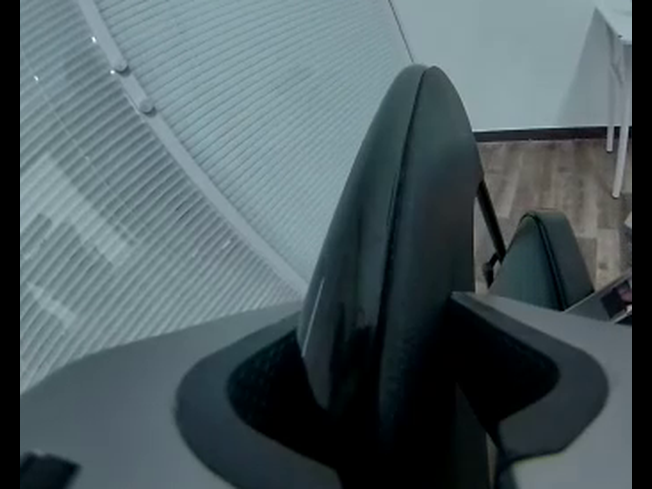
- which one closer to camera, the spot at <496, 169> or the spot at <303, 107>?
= spot at <303, 107>
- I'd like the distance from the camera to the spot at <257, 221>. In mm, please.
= 803
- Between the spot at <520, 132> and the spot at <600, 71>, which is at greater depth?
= spot at <520, 132>
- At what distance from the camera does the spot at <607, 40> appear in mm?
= 545
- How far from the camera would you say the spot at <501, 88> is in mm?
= 1058
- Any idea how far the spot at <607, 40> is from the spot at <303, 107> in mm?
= 1451
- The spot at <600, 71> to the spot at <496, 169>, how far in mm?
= 801
